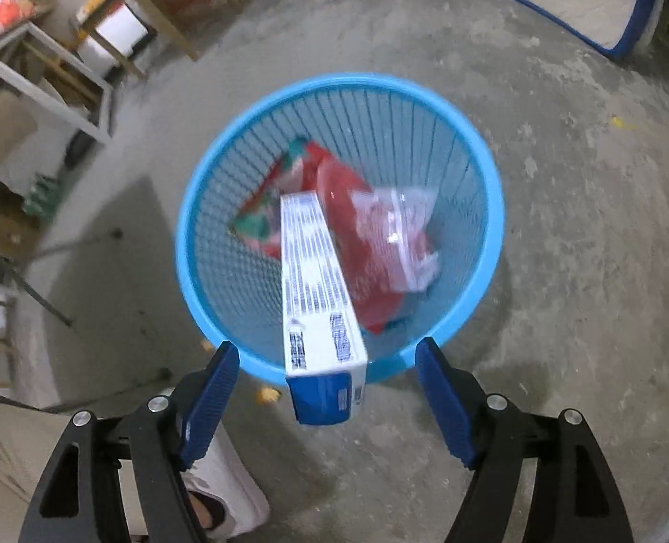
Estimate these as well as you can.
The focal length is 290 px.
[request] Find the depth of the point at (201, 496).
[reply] 278 mm
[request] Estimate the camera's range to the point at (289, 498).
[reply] 350 mm
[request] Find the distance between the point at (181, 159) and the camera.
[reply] 572 mm
